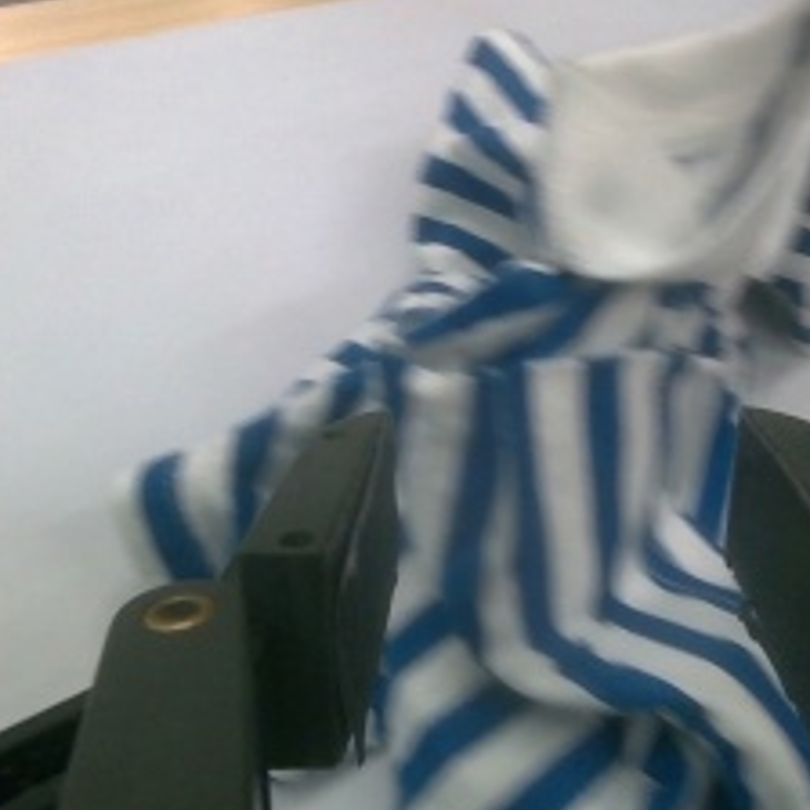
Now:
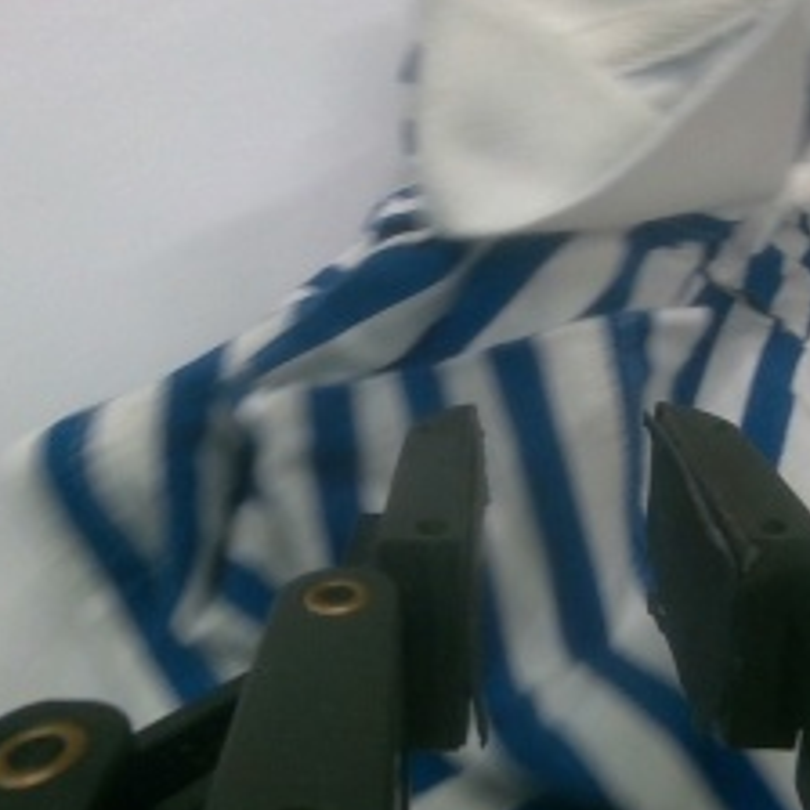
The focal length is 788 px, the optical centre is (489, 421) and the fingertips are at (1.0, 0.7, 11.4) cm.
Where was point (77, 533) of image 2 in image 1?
[163, 546]
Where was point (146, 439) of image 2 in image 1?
[220, 474]
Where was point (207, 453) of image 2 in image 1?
[264, 485]
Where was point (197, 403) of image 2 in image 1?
[257, 447]
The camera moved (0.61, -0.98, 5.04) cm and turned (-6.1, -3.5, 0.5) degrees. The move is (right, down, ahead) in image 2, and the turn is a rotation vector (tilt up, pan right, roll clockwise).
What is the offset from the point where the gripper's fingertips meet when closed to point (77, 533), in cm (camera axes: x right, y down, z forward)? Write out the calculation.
Match in image 1: (163, 546)
Lens distortion: small
With the camera's turn undone = (163, 546) rotated by (6.1, 3.5, -0.5) degrees = (222, 462)
Shift in x = 222 − 77 = 145 px
Pixels from centre = 222 − 489 = -267 px
Depth = (focal length × move right − pixels from centre × move ahead) ÷ shift = (788 × 0.61 − (-267) × 5.04) ÷ 145 = (480.68 − (-1345.68)) ÷ 145 = 1826.36 ÷ 145 = 12.6 cm
Right of the camera = (x − centre x) × depth ÷ focal length = (77 − 489) × 12.6 ÷ 788 = -6.6 cm
Down from the camera = (y − centre y) × depth ÷ focal length = (533 − 421) × 12.6 ÷ 788 = 1.8 cm
Offset = (right, down, depth) − fingertips = (-6.6, 1.8, 12.6) − (1.0, 0.7, 11.4) = (-7.6, 1.1, 1.2) cm
Would the fingertips close on that exact spot? no
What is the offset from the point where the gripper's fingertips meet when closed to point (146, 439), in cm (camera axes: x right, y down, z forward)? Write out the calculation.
Match in image 1: (220, 474)
Lens distortion: small
With the camera's turn undone = (220, 474) rotated by (6.1, 3.5, -0.5) degrees = (273, 392)
Shift in x = 273 − 146 = 127 px
Pixels from centre = 273 − 489 = -216 px
Depth = (focal length × move right − pixels from centre × move ahead) ÷ shift = (788 × 0.61 − (-216) × 5.04) ÷ 127 = (480.68 − (-1088.64)) ÷ 127 = 1569.32 ÷ 127 = 12.4 cm
Right of the camera = (x − centre x) × depth ÷ focal length = (146 − 489) × 12.4 ÷ 788 = -5.4 cm
Down from the camera = (y − centre y) × depth ÷ focal length = (439 − 421) × 12.4 ÷ 788 = 0.3 cm
Offset = (right, down, depth) − fingertips = (-5.4, 0.3, 12.4) − (1.0, 0.7, 11.4) = (-6.4, -0.4, 1.0) cm
Would the fingertips close on that exact spot? no
